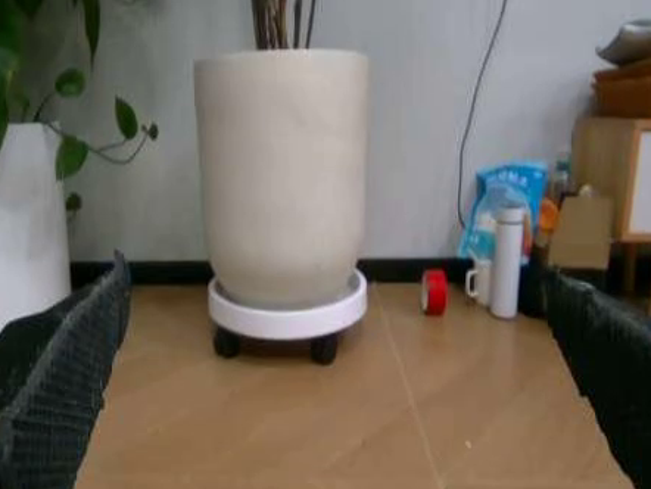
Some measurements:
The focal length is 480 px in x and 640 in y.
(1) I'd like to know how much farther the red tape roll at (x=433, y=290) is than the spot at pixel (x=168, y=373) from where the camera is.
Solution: Roughly 0.27 metres.
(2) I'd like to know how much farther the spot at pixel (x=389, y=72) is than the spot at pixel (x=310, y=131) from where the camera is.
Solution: Roughly 0.52 metres.
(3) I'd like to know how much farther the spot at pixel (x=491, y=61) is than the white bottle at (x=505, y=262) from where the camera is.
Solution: Roughly 0.21 metres.
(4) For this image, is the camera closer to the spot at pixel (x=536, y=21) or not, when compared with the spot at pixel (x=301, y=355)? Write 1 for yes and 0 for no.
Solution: 0
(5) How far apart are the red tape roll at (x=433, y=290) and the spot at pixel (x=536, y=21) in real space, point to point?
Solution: Looks like 0.71 metres.
